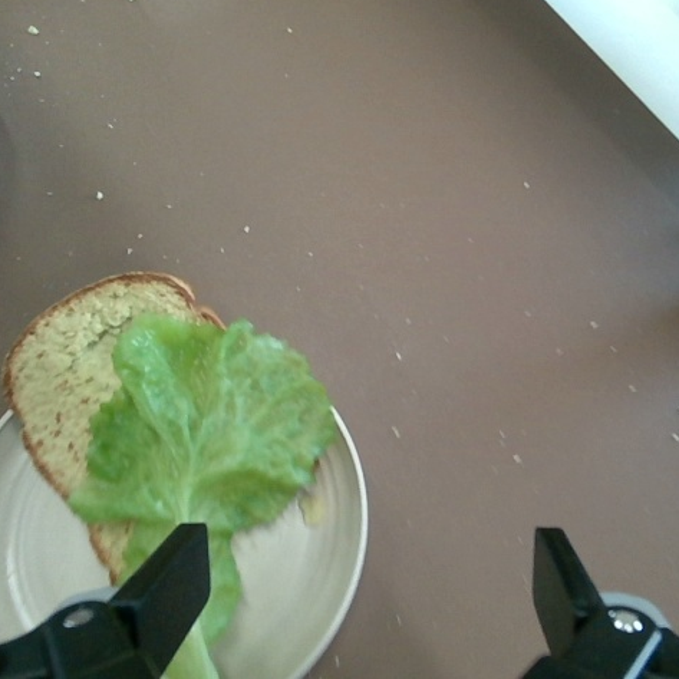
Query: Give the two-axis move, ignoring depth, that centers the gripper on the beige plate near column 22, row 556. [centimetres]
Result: left by 18.7 / down by 6.5
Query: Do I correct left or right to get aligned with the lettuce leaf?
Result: left
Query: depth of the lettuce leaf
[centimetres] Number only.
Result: 28.9
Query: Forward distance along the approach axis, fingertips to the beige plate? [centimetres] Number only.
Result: 11.1
